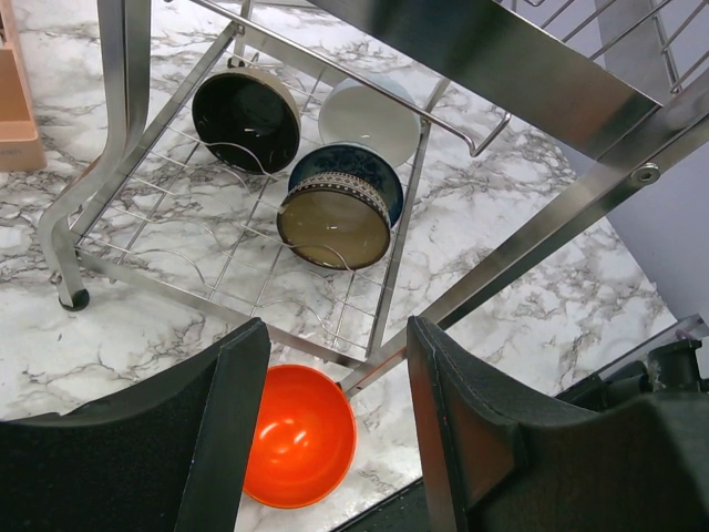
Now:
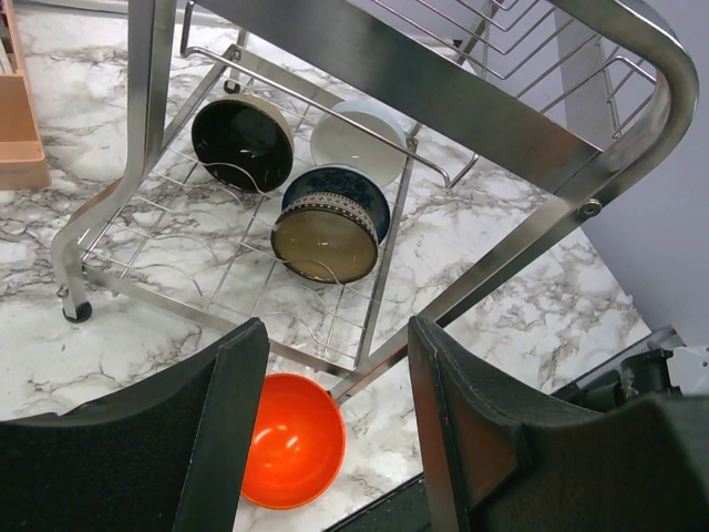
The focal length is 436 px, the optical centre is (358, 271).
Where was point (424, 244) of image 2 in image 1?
[439, 229]
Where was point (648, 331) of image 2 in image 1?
[674, 320]
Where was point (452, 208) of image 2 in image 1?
[468, 191]
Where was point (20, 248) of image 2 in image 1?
[14, 233]
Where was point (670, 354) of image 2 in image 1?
[699, 344]
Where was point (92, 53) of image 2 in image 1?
[89, 29]
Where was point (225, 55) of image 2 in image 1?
[227, 30]
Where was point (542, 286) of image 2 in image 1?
[562, 273]
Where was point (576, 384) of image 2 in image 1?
[598, 375]
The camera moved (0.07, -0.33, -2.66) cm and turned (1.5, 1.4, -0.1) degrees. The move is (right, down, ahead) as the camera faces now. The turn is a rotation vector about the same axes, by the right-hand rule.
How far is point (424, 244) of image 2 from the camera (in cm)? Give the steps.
In image 1: (439, 229)
Lens distortion: small
With the camera's turn undone = (439, 229) rotated by (-1.5, -1.4, 0.1) degrees = (428, 241)
Shift in x = 428 - 424 = 4 px, too small to triangulate
Estimated depth ≈ 63.3 cm
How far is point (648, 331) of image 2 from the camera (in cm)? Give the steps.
In image 1: (674, 320)
Lens distortion: small
With the camera's turn undone = (674, 320) rotated by (-1.5, -1.4, 0.1) degrees = (659, 331)
Shift in x = 659 - 648 = 11 px
Pixels from centre = 659 - 358 = 301 px
Depth = (focal length · move right - pixels from centre · move ahead) / shift = (436 · 0.07 - 301 · (-2.66)) / 11 = (30.52 - (-800.66)) / 11 = 831.18 / 11 = 75.6 cm
